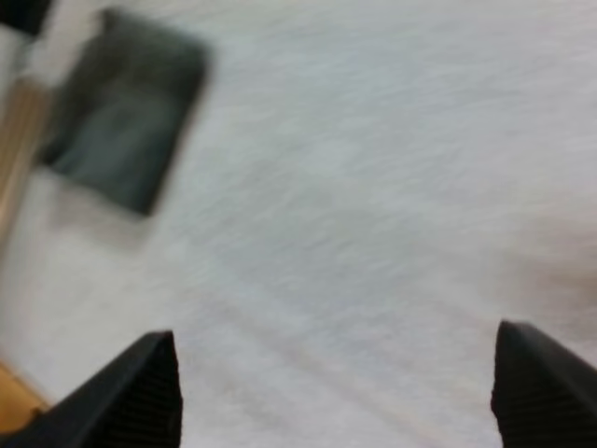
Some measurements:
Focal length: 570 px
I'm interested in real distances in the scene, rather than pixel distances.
Question: Distance, point (299, 55) to point (86, 337)?
Answer: 29.9 cm

Question: In terms of distance to the camera, which is greater: point (430, 150) or point (86, 337)?
Answer: point (86, 337)

Question: Which one's nearer, point (373, 258) or point (299, 55)?
Answer: point (373, 258)

Question: Depth estimate for point (353, 372), please.
Answer: 35.8 cm

Question: Estimate, in the real 3D scene, the distance from point (430, 150) to point (402, 105).
Answer: 3.8 cm

